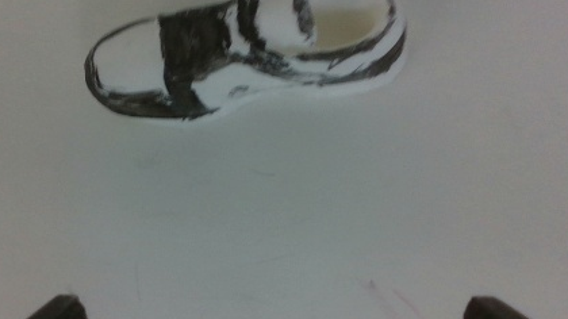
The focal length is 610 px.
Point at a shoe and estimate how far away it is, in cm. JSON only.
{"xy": [309, 34], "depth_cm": 27.2}
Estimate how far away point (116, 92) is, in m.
0.313
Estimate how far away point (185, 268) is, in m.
0.325
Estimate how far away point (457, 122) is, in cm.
32.4
